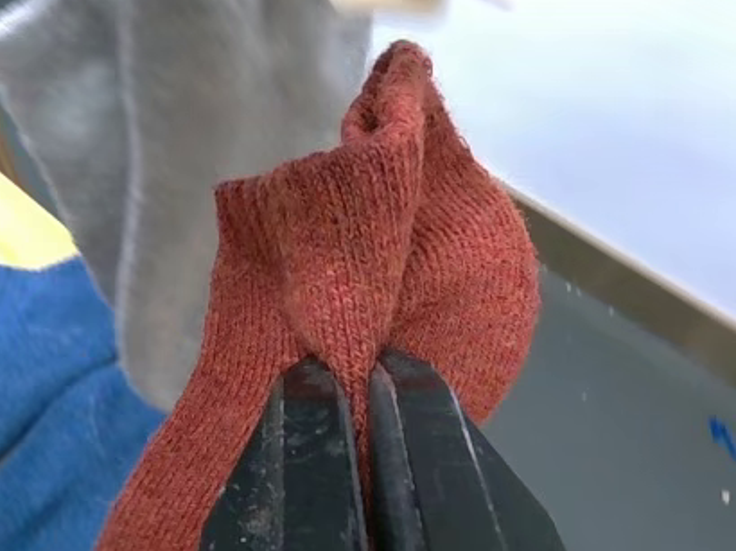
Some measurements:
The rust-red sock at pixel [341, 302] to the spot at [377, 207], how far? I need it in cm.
1.5 centimeters
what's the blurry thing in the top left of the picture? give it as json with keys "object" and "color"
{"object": "piece of fabric", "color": "grey"}
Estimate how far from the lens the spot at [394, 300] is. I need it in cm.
10.5 centimeters
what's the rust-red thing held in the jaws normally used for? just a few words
keeping a foot warm
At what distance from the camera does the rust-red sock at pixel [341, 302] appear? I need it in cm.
9.8 centimeters
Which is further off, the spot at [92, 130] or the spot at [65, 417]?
the spot at [65, 417]
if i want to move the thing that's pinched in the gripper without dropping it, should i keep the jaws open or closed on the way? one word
closed
